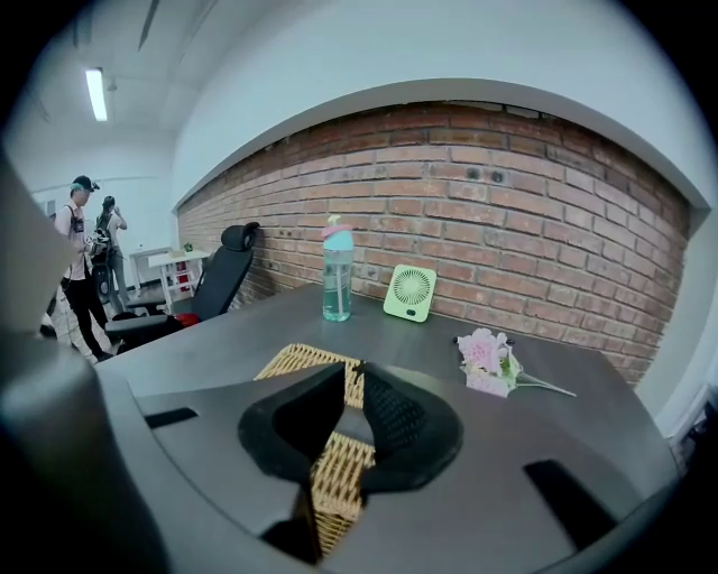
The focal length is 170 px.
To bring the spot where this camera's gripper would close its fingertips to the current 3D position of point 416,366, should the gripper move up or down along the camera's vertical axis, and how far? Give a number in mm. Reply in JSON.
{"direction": "down", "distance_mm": 115}

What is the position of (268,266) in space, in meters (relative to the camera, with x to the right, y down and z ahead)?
(-0.511, -0.096, 0.915)

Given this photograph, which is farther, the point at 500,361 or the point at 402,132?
the point at 402,132

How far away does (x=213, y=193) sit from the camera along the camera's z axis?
1.149m

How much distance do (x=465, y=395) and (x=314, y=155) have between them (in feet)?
2.745

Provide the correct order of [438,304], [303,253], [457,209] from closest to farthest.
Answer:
[457,209] → [438,304] → [303,253]

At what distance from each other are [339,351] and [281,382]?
0.288m

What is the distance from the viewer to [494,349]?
236 mm

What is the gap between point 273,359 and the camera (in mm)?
298

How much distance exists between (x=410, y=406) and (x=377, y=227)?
0.560 m

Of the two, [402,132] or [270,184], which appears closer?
[402,132]

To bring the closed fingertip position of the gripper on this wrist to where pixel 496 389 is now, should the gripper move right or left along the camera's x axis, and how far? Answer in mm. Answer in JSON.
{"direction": "right", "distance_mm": 226}

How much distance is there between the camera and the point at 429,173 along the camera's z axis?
1.449ft

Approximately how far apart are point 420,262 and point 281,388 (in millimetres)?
528

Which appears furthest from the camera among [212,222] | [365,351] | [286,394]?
[212,222]

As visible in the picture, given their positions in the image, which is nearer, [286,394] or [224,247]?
[286,394]

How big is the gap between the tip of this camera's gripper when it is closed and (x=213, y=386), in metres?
0.285

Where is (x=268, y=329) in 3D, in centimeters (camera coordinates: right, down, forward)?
(-22.2, 11.7, 39.1)

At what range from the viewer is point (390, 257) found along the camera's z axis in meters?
0.567

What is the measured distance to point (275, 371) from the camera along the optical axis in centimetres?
25.5

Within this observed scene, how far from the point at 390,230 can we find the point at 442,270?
212mm

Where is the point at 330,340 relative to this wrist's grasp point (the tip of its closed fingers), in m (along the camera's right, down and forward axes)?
(-0.055, 0.081, 0.273)

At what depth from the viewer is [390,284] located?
0.533m

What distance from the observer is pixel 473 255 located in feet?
1.446

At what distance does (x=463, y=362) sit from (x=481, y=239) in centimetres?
34.6

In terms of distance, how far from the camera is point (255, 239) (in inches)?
34.74

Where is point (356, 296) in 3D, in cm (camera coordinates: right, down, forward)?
(-0.2, 5.2, 63.6)
